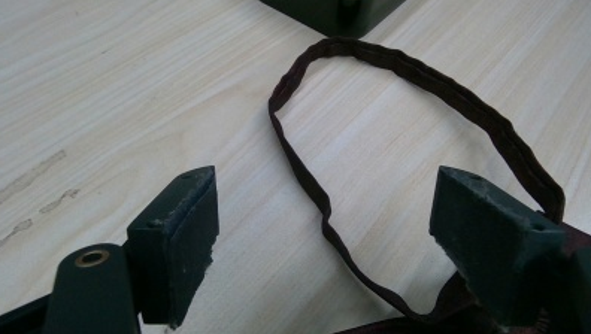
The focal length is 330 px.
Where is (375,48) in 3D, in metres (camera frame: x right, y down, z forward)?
(0.049, -0.073, 0.199)

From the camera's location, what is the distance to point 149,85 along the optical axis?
19.5 centimetres

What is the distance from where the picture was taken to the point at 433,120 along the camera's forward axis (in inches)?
7.12

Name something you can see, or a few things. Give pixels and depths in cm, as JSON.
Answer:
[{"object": "bow", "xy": [399, 331], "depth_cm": 12.3}]

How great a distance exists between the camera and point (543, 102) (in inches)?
7.39

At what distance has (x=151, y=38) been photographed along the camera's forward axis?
0.713 ft

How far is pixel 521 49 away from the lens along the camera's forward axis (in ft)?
0.69

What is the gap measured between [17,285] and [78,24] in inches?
6.98

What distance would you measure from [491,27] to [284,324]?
23.3 centimetres

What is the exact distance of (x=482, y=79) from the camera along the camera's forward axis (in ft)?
0.65

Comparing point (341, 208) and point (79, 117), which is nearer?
point (341, 208)

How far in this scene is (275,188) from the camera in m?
0.16

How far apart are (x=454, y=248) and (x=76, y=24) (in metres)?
0.27

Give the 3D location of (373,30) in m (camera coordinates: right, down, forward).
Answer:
(0.054, -0.093, 0.220)

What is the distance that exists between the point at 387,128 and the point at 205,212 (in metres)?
0.12

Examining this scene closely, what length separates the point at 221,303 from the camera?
13.3 centimetres

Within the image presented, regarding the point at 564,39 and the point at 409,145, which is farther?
the point at 564,39

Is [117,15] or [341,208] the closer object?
[341,208]
